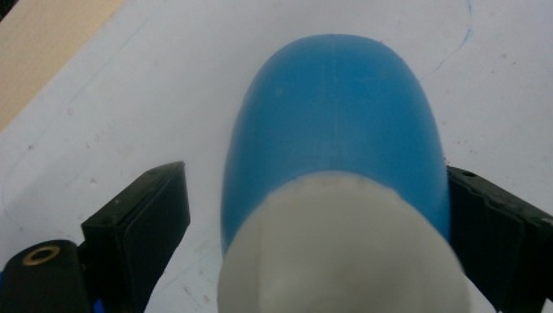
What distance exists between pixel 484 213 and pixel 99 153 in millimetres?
275

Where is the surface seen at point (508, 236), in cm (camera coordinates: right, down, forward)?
(5.5, 1.9, 6.6)

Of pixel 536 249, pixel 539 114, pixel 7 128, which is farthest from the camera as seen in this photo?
pixel 7 128

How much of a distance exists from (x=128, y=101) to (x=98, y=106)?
0.096 ft

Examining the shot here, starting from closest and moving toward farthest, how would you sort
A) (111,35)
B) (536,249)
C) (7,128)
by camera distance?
(536,249), (111,35), (7,128)

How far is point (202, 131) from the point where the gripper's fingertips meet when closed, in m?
0.142

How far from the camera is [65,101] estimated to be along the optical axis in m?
0.249

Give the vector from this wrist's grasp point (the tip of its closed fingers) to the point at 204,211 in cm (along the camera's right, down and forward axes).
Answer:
(-7.1, 3.9, 12.5)

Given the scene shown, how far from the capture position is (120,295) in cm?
6.5

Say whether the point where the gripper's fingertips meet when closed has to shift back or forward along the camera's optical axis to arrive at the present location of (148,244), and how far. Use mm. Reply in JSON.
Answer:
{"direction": "back", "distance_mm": 41}

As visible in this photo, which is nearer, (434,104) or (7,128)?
(434,104)

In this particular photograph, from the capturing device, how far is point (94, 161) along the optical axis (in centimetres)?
25.0

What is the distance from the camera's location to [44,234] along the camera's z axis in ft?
0.870

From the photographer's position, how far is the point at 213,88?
229 mm

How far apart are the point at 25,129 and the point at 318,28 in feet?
0.906

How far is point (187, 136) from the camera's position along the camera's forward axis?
0.235m

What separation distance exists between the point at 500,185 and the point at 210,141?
22.2 cm

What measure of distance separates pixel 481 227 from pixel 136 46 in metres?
0.260

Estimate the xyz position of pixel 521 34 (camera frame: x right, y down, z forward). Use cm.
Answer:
(16.9, -8.5, 19.5)

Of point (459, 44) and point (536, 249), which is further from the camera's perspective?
point (459, 44)

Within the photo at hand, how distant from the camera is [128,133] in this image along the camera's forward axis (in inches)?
9.57

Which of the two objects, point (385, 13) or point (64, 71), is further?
point (64, 71)

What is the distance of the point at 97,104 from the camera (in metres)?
0.245

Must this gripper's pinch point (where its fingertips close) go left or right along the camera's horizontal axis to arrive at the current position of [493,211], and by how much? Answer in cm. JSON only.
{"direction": "right", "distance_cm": 4.4}

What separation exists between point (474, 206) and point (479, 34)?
18.1 centimetres

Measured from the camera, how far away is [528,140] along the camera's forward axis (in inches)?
7.86

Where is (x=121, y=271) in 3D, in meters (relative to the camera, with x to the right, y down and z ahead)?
(-0.035, 0.026, 0.064)
